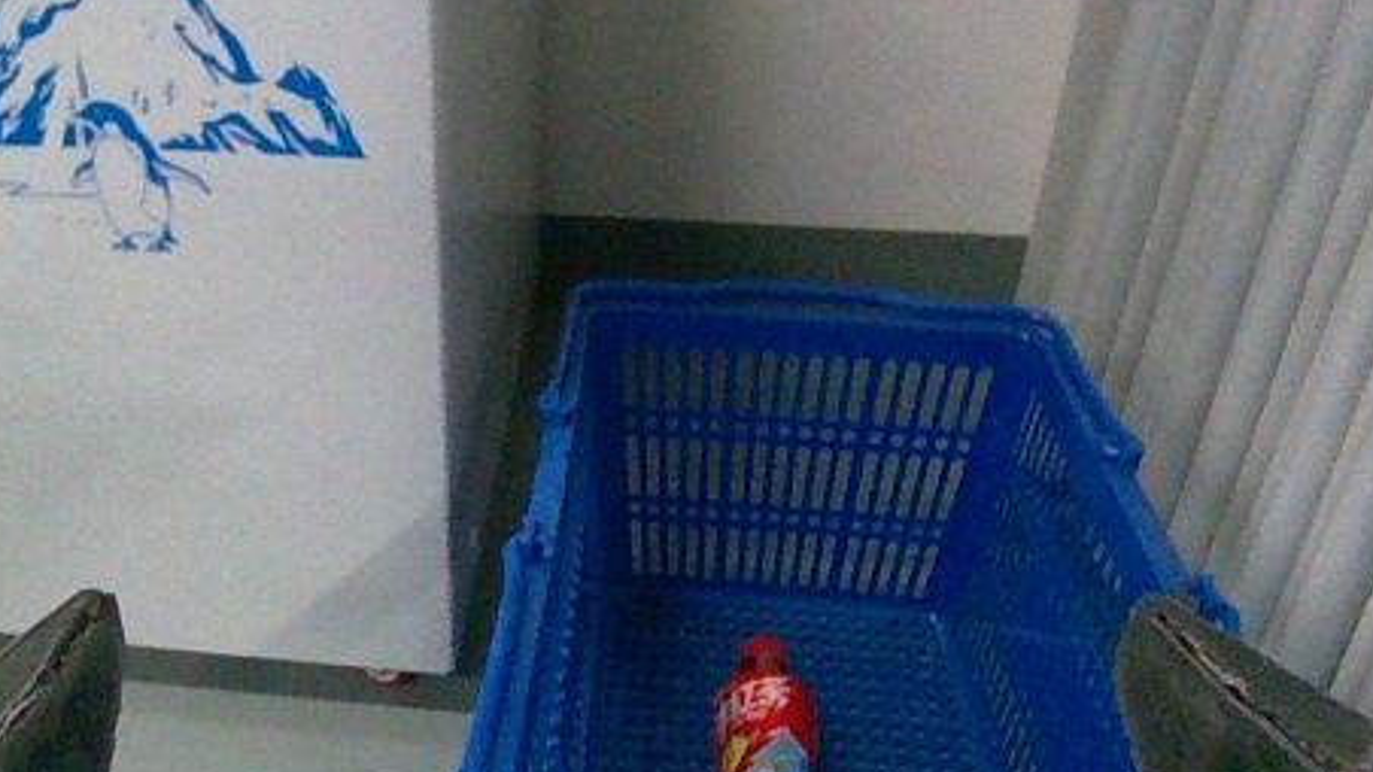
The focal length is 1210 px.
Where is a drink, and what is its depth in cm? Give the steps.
Pixel: (760, 740)
Opposite edges: (715, 734), (818, 734)
Size in the image = 818 - 715 = 103 px
Real size ≈ 6.1 cm
Depth = focal length * real size / size in the image = 1210 * 6.1 / 103 = 71.7 cm
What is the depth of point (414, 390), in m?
0.661
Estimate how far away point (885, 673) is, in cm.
81.0
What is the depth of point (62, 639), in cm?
9.0
